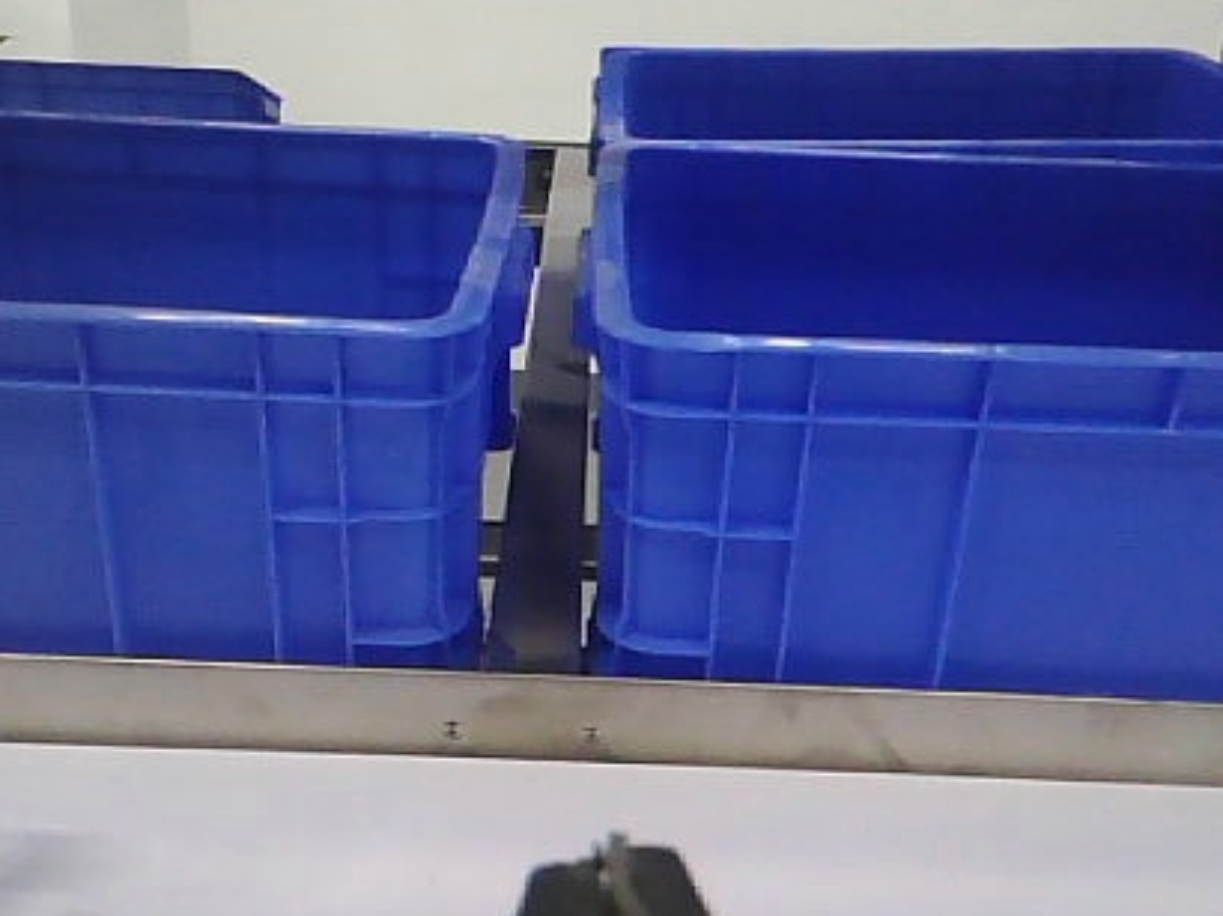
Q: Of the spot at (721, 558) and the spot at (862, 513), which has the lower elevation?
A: The spot at (721, 558).
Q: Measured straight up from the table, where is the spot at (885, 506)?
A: 11.2 centimetres.
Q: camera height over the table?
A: 28.1 centimetres.
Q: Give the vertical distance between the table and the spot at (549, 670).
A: 3.2 centimetres.
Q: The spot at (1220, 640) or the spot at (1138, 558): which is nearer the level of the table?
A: The spot at (1220, 640).
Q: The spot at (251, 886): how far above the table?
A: 0.0 centimetres.
